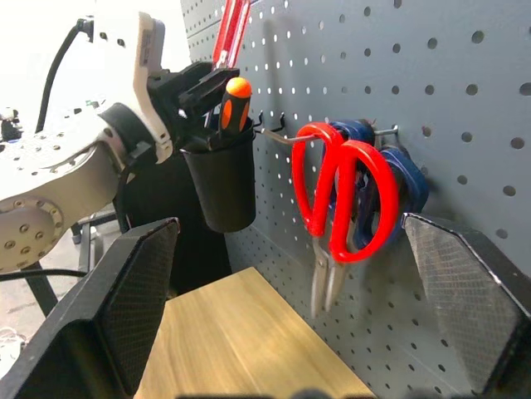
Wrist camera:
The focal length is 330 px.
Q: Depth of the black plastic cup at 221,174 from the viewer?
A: Estimated at 31 cm.
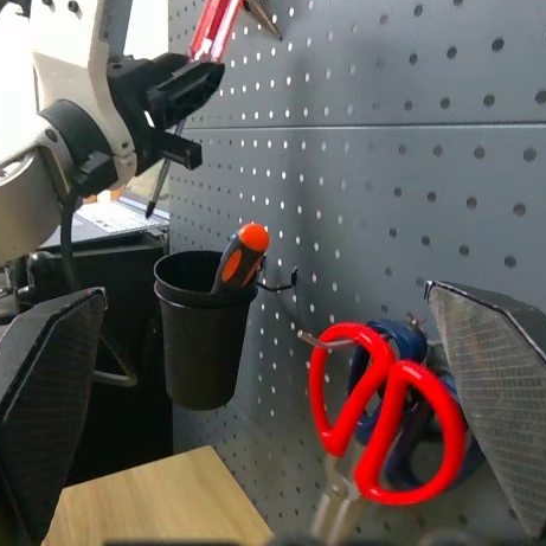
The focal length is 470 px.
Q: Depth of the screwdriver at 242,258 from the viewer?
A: Estimated at 32 cm.
